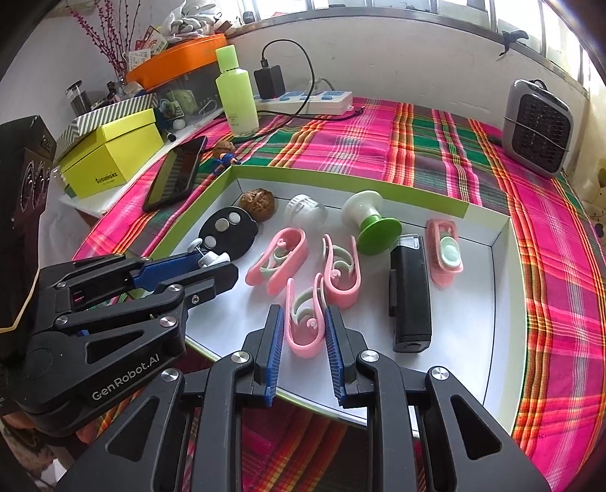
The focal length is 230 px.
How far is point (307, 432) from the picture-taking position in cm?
9.9

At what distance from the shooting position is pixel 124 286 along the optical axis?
0.378 feet

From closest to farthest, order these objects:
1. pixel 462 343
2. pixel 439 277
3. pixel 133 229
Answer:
pixel 462 343 → pixel 439 277 → pixel 133 229

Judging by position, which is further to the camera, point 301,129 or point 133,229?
point 301,129

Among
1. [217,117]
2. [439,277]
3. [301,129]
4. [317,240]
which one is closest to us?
[439,277]

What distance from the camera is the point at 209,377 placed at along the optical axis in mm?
66

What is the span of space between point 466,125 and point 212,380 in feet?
1.562

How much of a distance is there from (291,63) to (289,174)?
0.476m

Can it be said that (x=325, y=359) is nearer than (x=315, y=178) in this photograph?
Yes

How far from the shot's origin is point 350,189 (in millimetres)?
170

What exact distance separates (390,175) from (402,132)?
0.123 metres

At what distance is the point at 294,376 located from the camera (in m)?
0.119

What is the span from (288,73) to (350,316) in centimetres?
59.2

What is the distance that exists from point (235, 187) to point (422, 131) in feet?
0.895

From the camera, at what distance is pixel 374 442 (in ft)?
0.147

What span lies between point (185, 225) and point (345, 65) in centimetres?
50.6

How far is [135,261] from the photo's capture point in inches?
4.80

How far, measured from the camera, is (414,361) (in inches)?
4.39

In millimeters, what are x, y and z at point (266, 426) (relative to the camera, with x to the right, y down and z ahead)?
(-19, 96, 104)

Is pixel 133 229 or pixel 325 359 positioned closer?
pixel 325 359

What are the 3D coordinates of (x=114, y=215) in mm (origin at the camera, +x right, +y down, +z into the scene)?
(-290, -59, 272)

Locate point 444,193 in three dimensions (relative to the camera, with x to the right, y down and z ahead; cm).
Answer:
(13.8, -5.8, 18.8)

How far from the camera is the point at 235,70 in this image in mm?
249
